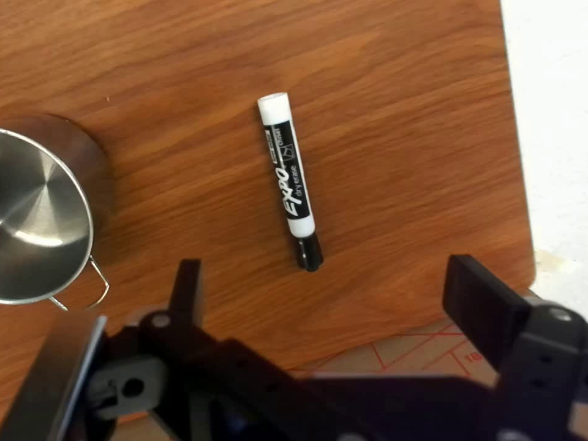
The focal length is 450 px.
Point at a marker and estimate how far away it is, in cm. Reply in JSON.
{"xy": [274, 103], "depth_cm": 26.8}
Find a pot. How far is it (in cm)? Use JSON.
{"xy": [1, 182], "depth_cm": 29.0}
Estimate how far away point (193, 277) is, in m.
0.14
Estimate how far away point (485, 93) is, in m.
0.29
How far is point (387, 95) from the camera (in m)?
0.29
